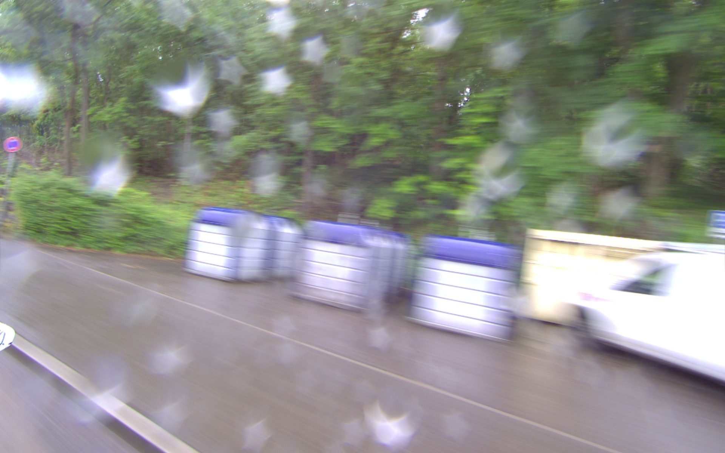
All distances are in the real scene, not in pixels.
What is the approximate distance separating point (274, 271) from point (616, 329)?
24.5 ft

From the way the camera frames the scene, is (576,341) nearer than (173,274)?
Yes

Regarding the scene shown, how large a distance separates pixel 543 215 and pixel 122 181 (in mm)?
18784

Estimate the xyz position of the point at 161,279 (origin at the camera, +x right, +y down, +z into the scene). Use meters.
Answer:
(-4.29, 0.88, 7.87)

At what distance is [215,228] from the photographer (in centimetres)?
880

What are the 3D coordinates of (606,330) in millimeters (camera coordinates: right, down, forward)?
(4206, 1571, 6469)

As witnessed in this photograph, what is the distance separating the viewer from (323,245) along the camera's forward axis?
767 centimetres

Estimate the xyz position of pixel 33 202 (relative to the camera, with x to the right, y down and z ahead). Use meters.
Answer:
(-9.47, -0.94, 10.67)

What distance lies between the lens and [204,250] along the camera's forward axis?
29.1ft

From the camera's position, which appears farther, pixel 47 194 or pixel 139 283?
pixel 47 194

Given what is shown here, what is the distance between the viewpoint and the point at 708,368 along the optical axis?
4.96m

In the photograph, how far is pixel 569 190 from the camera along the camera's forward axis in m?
10.3

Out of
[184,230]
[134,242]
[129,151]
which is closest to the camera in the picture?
[134,242]

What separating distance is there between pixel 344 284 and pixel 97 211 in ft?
27.7

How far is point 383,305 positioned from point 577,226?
846cm

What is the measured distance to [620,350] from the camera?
7031 mm

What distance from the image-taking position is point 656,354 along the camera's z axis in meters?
5.62

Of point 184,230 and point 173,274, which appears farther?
point 184,230

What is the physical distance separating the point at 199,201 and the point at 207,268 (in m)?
8.41

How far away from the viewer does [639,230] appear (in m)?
11.9

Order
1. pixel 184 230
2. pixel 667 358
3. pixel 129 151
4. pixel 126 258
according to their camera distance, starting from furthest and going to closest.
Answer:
pixel 129 151 → pixel 184 230 → pixel 126 258 → pixel 667 358

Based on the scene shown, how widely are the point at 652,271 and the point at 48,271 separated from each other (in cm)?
1074

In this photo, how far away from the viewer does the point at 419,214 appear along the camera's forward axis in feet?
49.5
